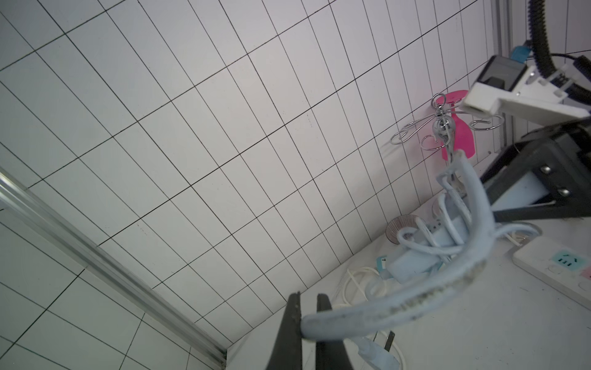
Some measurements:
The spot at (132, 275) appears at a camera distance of 498 mm.
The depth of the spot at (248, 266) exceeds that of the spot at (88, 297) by 178 mm.
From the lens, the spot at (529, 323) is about 375 mm away.
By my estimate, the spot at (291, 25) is 449 mm from the camera.
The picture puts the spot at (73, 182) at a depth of 413 mm.
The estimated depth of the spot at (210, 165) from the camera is 484 mm.
